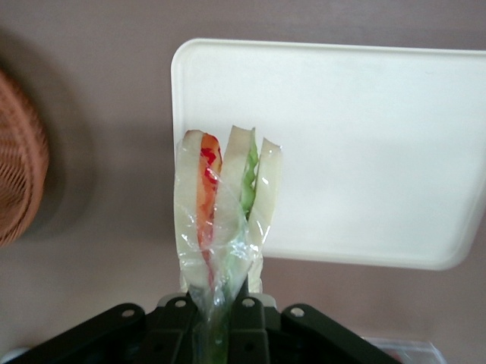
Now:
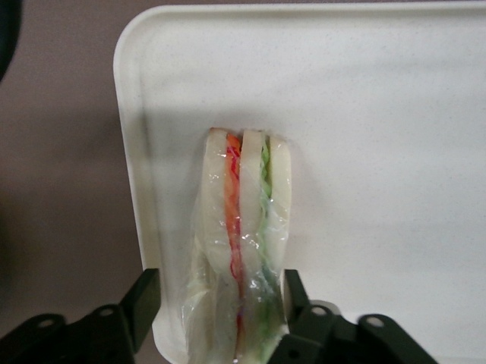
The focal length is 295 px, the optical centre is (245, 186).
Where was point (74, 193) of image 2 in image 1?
[139, 135]
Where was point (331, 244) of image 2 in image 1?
[282, 171]
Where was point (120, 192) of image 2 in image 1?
[165, 135]
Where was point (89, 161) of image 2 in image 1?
[149, 116]
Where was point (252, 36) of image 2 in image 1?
[241, 54]
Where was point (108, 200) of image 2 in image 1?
[158, 140]
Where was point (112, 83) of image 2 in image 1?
[167, 74]
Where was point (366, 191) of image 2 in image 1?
[300, 140]
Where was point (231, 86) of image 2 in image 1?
[230, 79]
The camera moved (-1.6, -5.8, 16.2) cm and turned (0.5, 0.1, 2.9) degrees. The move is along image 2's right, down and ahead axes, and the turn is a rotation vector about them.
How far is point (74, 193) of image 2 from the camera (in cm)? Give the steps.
Match in image 1: (139, 135)
Lens distortion: small
Corrected for the turn = (139, 135) rotated by (-0.5, -0.1, -2.9) degrees = (136, 143)
Shift in x = 136 - 74 = 62 px
Pixels from centre = 136 - 245 = -109 px
Depth = (focal length × move right - pixels from centre × move ahead) / shift = (295 × (-1.6) - (-109) × 16.2) / 62 = (-472 - (-1765.8)) / 62 = 1293.8 / 62 = 20.9 cm
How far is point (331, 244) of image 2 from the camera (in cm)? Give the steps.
Match in image 1: (282, 171)
Lens distortion: small
Corrected for the turn = (282, 171) rotated by (-0.5, -0.1, -2.9) degrees = (281, 172)
Shift in y = 172 - 244 = -72 px
Pixels from centre = 172 - 186 = -14 px
Depth = (focal length × move down - pixels from centre × move ahead) / shift = (295 × (-5.8) - (-14) × 16.2) / (-72) = (-1711 - (-226.8)) / (-72) = -1484.2 / (-72) = 20.6 cm
